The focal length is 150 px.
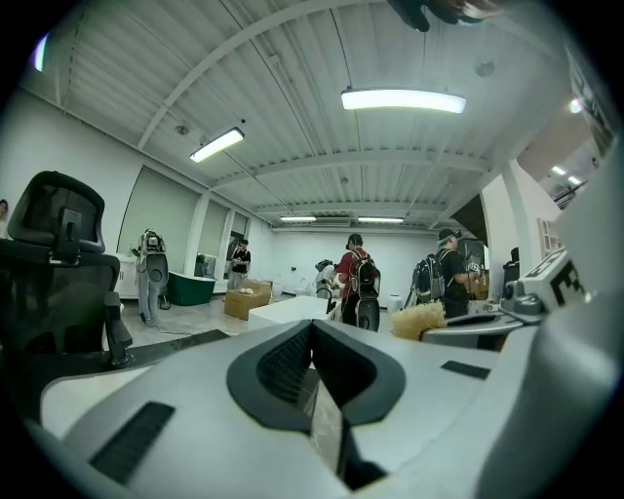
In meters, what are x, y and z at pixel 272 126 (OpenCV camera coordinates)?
(-0.559, -1.791, 1.735)

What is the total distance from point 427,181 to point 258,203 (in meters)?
4.635

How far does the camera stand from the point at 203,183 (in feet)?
9.960

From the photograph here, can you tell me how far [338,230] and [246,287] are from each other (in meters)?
3.485

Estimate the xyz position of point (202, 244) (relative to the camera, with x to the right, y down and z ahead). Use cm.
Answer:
(-297.2, -12.9, 348.8)

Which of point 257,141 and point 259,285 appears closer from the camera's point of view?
point 257,141

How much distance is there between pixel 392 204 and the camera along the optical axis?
350.0cm

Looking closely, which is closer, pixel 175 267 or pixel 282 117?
pixel 282 117

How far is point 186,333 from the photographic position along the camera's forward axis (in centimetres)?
145.8

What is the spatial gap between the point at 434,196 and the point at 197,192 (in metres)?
5.960

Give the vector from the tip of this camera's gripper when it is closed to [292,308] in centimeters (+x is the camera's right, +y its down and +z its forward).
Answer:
(-25.1, 71.6, 169.3)

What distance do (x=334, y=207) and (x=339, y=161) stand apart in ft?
6.291

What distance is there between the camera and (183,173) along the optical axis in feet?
8.191

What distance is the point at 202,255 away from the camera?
3.509m

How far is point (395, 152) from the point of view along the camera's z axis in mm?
1858

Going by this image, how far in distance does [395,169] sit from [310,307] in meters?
2.829

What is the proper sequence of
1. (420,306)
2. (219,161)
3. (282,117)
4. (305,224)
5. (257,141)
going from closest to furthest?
(420,306) → (282,117) → (257,141) → (219,161) → (305,224)

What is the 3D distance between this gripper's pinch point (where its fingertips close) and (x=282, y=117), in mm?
2392

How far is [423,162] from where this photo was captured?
1.709 m

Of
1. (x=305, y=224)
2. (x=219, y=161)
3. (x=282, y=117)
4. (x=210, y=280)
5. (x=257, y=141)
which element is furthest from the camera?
(x=305, y=224)

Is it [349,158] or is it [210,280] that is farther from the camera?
[210,280]

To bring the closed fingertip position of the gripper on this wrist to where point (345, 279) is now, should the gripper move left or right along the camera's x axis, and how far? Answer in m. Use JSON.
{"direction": "right", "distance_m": 0.402}

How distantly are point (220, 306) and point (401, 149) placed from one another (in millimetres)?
4654

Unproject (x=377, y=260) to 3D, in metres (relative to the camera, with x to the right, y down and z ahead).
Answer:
(2.237, 0.398, 4.649)

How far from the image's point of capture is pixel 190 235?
312.9cm

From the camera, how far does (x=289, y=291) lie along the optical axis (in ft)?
17.590

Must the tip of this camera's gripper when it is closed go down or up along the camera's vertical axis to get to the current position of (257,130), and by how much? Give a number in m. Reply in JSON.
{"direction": "up", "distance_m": 1.860}
